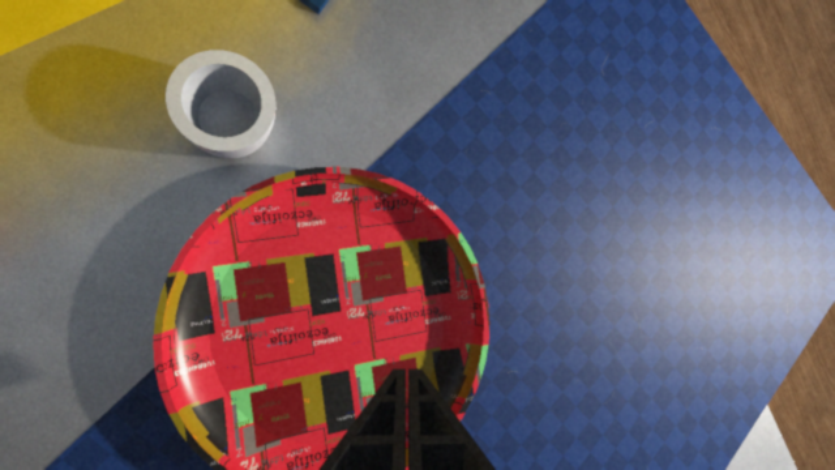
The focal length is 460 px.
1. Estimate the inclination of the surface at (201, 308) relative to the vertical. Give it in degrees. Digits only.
68
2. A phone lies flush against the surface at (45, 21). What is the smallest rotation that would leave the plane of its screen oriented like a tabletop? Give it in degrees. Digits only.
90
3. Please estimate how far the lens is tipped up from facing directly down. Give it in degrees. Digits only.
17
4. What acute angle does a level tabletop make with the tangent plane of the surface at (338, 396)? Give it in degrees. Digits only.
0
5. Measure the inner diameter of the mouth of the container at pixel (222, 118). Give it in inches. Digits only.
1.1
